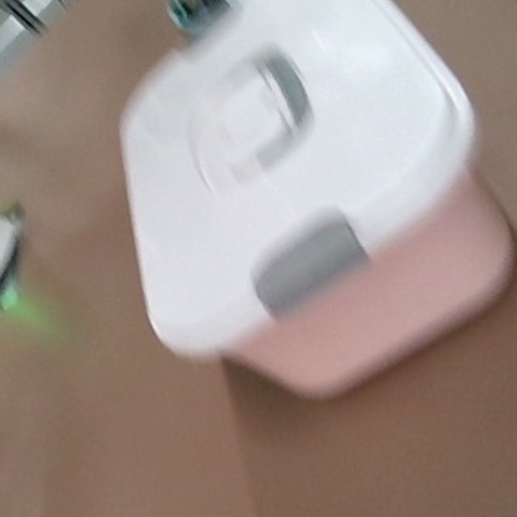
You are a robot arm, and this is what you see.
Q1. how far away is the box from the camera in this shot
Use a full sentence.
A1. As far as I can tell, the box is 41.8 cm from the camera.

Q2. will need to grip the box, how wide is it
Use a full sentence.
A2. The span of the box from edge to edge is 23.7 cm.

